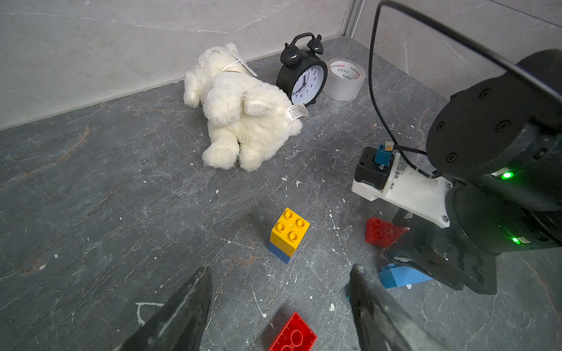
Prompt: What is the depth value of the flat red brick at (293, 334), in cm? Format: JSON
Response: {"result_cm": 21.3}

Prompt: Could you estimate how much farther the point at (175, 90) is from the camera than the point at (243, 140), in cm? Format: JSON
Response: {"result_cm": 11.6}

Prompt: Need the farther of the point at (279, 276) and the point at (458, 193) from the camera. Format: JSON
Response: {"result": "point at (279, 276)"}

Prompt: i need the depth for the point at (71, 293)
Give it in cm. Format: JSON
Response: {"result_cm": 22.8}

Prompt: The point at (456, 214) or the point at (482, 119), farther from camera? Format: JSON
Response: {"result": "point at (456, 214)"}

Prompt: Work out how far the flat red brick at (293, 334) is from the point at (458, 193). Give it in cm. Format: JSON
Response: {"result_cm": 20.7}

